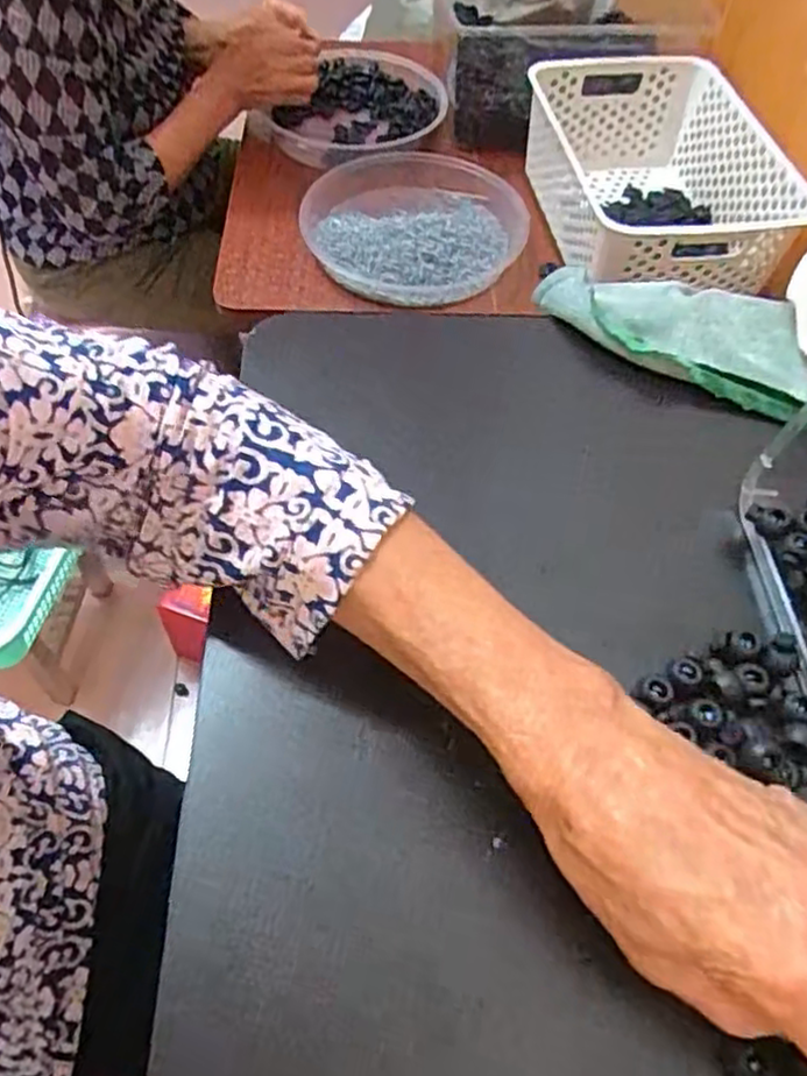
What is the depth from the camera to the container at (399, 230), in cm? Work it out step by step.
Opposite edges: (299, 230), (529, 230)
Actual size across the line of sight ≈ 25.5 cm
Size in pixels = 529 - 299 = 230 px
Focal length ≈ 790 px
Distance from the camera = focal length * actual size / size in pixels = 790 * 25.5 / 230 = 87.6 cm
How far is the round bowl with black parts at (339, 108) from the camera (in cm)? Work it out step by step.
Opposite edges: (247, 131), (442, 82)
Actual size across the line of sight ≈ 26.2 cm
Size in pixels = sqrt((442 - 247)^2 + (131 - 82)^2) = 201 px
Distance from the camera = focal length * actual size / size in pixels = 790 * 26.2 / 201 = 103.0 cm
